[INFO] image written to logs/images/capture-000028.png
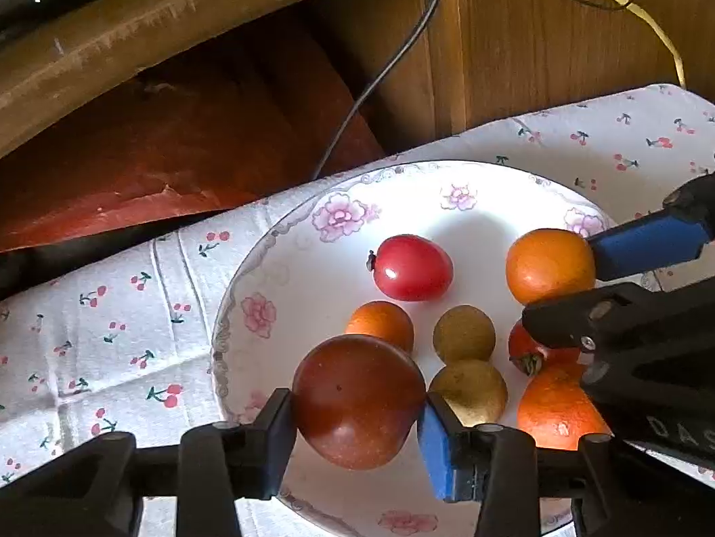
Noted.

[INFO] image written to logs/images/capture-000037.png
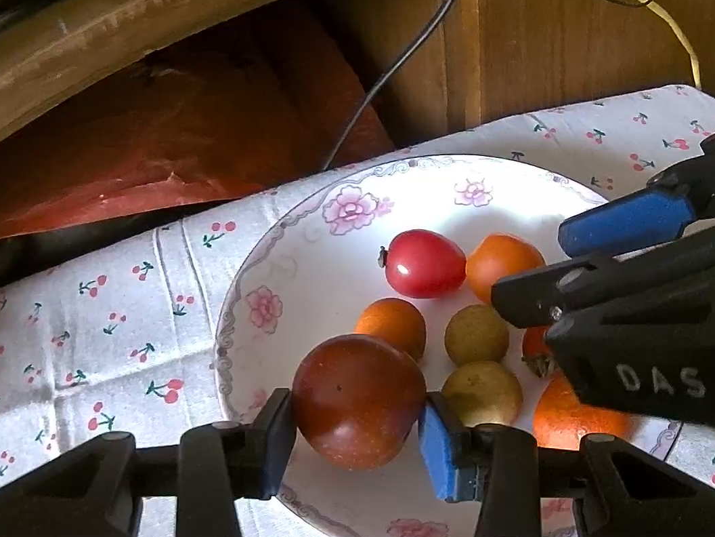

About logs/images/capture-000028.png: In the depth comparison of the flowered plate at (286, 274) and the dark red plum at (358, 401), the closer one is the dark red plum.
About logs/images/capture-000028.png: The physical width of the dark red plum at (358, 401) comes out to 3.7 cm.
